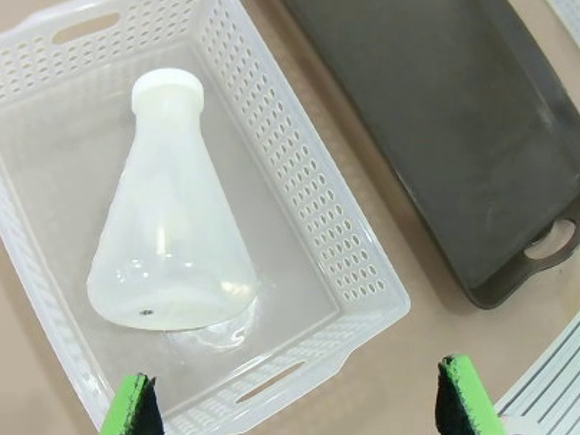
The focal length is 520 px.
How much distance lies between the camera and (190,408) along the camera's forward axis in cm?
34.5

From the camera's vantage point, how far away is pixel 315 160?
0.353m

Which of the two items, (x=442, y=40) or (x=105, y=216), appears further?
(x=442, y=40)

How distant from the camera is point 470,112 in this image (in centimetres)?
50.4

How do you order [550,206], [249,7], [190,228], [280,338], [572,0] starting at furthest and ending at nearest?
[572,0]
[550,206]
[249,7]
[280,338]
[190,228]

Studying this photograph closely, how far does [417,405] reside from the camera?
0.409 metres

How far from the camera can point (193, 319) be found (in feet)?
1.015

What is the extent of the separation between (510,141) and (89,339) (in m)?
0.445

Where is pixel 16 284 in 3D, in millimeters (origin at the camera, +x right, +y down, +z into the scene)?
(-192, 46, 329)

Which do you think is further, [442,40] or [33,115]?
[442,40]

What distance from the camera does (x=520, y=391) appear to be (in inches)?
23.78

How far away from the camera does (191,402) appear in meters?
0.347

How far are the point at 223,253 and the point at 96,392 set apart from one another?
0.111 metres

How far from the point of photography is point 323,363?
31.3 cm

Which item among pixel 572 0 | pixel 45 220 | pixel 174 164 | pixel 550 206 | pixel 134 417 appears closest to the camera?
pixel 134 417

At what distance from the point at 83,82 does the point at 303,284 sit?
235mm

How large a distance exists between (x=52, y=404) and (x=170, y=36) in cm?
29.7

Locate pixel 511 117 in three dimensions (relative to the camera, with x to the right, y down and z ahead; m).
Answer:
(0.241, -0.110, 0.525)

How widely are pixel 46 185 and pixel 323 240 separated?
21.0 cm

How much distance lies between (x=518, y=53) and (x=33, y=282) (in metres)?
0.551

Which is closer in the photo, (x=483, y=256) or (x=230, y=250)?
(x=230, y=250)

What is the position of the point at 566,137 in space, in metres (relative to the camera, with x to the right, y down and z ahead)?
(0.323, -0.096, 0.546)

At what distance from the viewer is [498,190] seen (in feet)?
1.610
